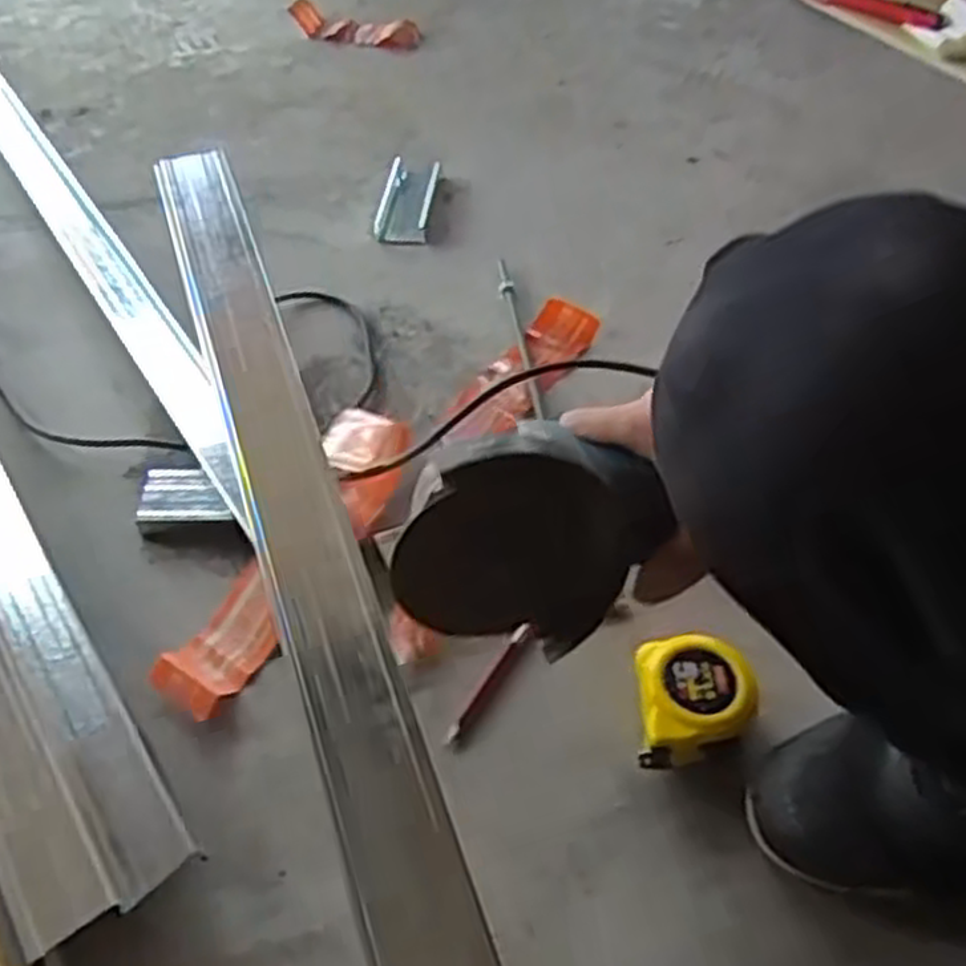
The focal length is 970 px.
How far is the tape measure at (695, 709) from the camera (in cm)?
57.6
